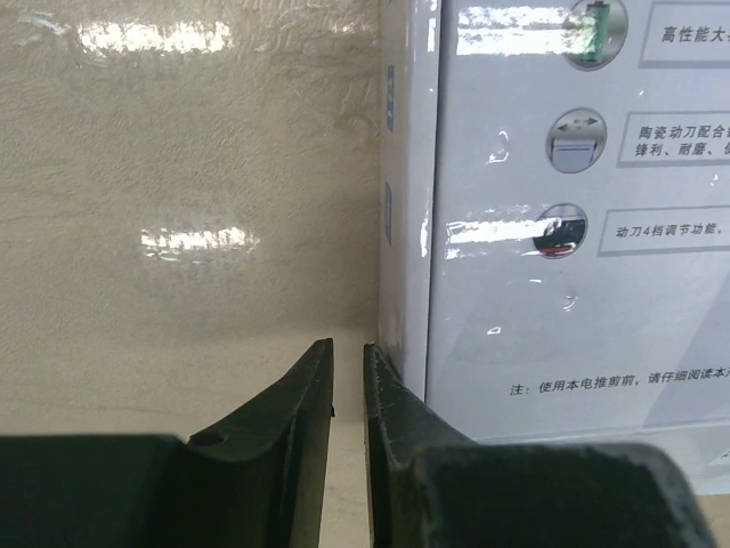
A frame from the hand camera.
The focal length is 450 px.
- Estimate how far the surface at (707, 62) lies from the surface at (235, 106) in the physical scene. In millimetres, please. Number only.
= 122
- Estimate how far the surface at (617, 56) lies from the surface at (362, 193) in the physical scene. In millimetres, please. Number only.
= 86
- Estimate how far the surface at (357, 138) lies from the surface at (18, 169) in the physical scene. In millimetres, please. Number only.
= 108
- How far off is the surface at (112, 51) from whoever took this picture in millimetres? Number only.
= 129
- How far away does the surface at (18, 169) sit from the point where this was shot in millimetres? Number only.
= 139
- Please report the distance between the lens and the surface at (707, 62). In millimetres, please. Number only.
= 89
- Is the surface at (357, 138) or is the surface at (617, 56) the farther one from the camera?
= surface at (357, 138)
